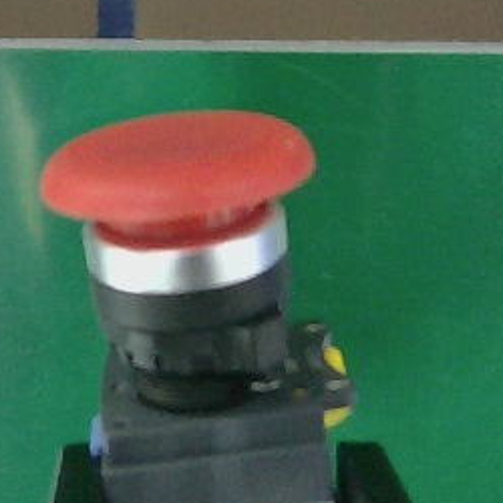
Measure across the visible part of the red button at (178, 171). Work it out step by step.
Real span ~ 4.2 cm
Edge pixels: (43, 182), (314, 160)
Apparent span = sqrt((314 - 43)**2 + (182 - 160)**2) = 272 px
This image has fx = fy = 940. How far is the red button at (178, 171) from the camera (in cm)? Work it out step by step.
Distance from the camera = focal length * real span / apparent span = 940 * 4.2 / 272 = 14.5 cm
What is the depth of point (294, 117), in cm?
18.7
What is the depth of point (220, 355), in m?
0.14
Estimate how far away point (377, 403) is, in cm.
19.7
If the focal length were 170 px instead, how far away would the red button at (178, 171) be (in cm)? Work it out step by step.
Distance from the camera = focal length * real span / apparent span = 170 * 4.2 / 272 = 2.6 cm
